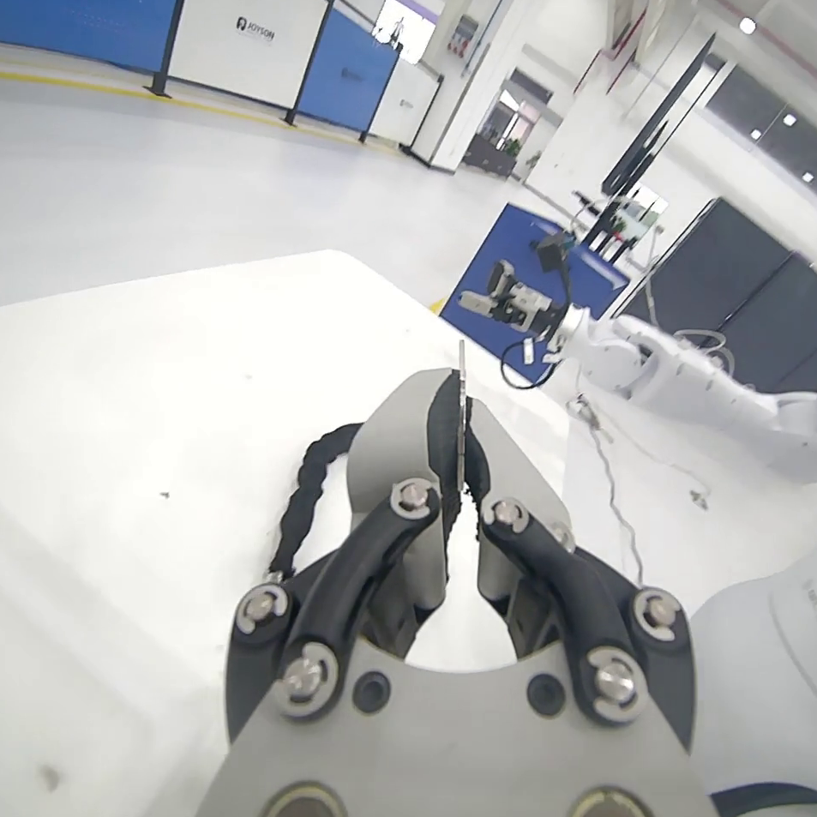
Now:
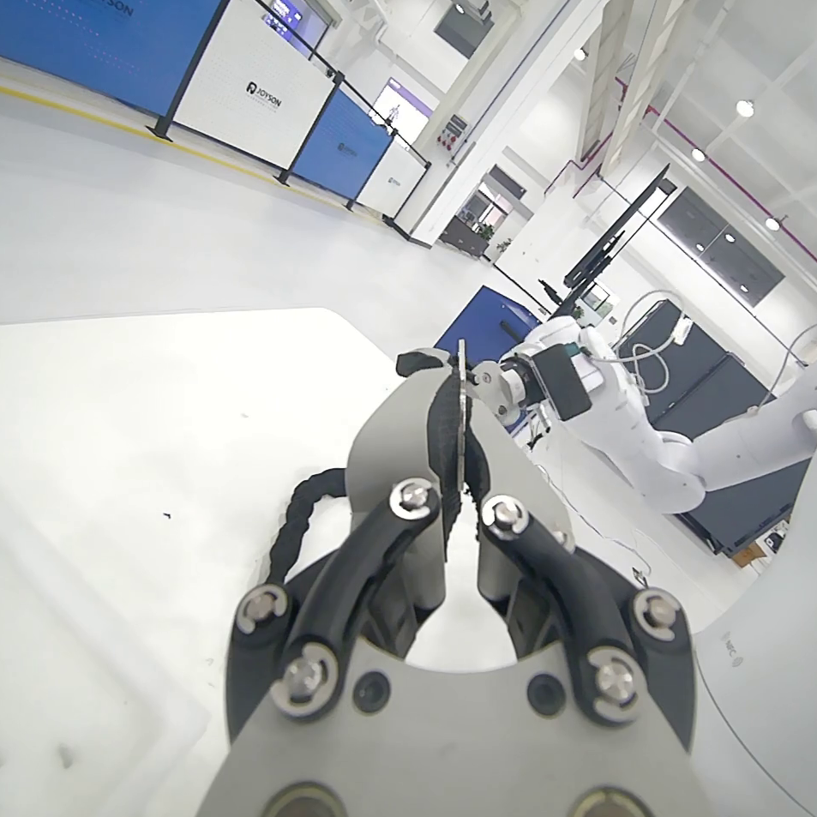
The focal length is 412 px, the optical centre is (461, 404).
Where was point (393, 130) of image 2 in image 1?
[398, 46]
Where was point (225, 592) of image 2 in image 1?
[231, 570]
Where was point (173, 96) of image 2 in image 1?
[164, 48]
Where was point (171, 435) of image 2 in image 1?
[165, 405]
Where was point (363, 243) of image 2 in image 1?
[380, 177]
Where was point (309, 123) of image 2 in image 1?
[307, 52]
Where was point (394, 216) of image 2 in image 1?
[411, 143]
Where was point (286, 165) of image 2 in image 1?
[291, 103]
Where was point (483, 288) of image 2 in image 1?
[508, 206]
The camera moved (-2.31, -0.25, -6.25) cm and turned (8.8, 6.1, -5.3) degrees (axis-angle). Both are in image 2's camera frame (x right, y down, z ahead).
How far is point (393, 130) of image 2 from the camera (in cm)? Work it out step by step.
Match in image 1: (398, 46)
Lens distortion: too large to triangulate
Depth ~ 468.9 cm
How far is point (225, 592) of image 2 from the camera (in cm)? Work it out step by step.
Match in image 1: (231, 570)
Lens distortion: small
Corrected for the turn = (231, 570) rotated by (-8.8, -6.1, 5.3) degrees = (128, 637)
Shift in x = 128 - 225 = -97 px
Pixels from centre = 128 - 461 = -333 px
Depth = (focal length * move right - pixels from centre * move ahead) / shift = (412 * (-2.31) - (-333) * (-6.25)) / (-97) = (-951.72 - 2081.25) / (-97) = -3032.97 / (-97) = 31.3 cm
